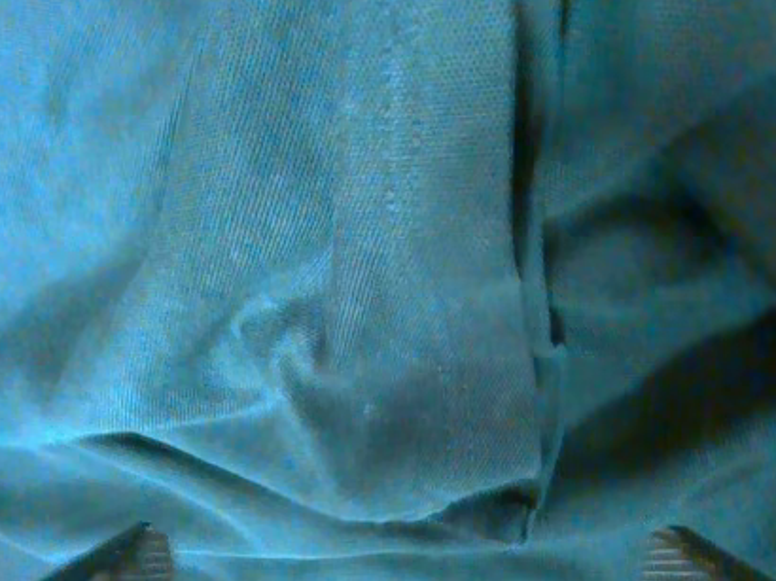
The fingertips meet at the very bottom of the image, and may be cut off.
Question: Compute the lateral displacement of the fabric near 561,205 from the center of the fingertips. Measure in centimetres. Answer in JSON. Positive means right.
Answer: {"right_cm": 3.1}

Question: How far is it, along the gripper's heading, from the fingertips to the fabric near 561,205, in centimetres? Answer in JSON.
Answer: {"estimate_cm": 5.3}

